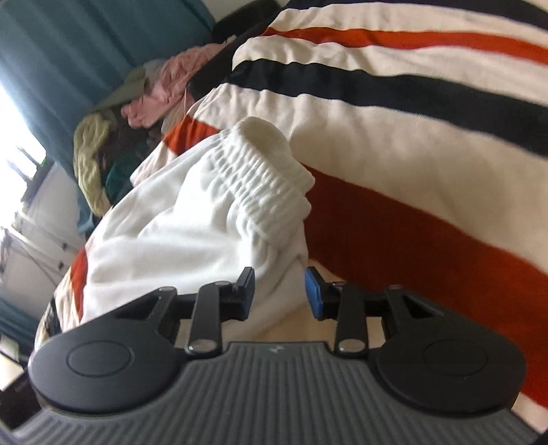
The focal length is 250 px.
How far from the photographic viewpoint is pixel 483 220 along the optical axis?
0.562 ft

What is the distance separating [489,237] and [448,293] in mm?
61

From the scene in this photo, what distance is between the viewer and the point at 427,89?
282 mm

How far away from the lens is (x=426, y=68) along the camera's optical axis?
0.30 metres

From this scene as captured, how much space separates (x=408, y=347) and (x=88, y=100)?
1820 millimetres

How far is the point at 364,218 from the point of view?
242 millimetres

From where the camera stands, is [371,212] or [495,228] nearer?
[495,228]

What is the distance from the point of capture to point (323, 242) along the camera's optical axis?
253 millimetres

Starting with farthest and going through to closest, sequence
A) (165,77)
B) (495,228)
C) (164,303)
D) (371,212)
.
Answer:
1. (165,77)
2. (371,212)
3. (495,228)
4. (164,303)

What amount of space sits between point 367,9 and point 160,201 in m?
0.67

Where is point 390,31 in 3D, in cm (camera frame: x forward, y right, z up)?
(41.4, 24.1, 40.5)

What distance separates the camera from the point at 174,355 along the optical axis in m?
0.05

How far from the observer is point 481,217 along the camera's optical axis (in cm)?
17.4

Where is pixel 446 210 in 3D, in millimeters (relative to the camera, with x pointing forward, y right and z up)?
(198, 151, 5)

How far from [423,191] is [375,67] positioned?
0.28m

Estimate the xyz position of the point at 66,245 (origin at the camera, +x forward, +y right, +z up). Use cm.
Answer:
(129.8, -147.5, -20.6)

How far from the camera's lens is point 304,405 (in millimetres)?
40

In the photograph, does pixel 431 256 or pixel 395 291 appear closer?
pixel 395 291

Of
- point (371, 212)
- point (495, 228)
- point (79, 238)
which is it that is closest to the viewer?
point (495, 228)

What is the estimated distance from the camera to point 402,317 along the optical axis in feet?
0.23

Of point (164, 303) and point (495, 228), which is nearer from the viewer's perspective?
point (164, 303)

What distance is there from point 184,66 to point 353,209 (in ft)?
4.46

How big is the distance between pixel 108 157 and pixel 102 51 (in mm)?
800
